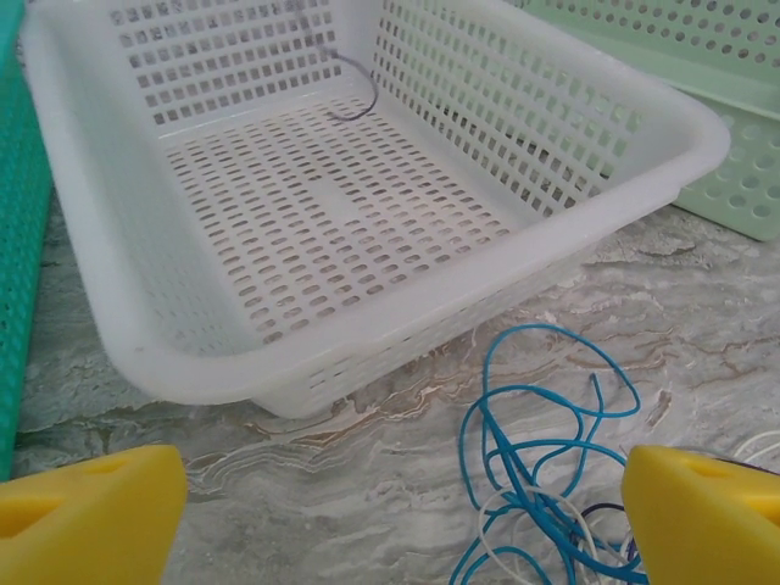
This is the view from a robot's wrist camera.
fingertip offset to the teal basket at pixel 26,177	8.7 in to the left / 0.5 in up / 8.2 in forward.
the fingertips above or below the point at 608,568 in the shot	Above.
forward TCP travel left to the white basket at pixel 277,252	8.2 in.
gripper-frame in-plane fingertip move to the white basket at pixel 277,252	3.0 in to the left / 1.3 in down.
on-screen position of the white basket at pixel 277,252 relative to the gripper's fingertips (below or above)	Above.
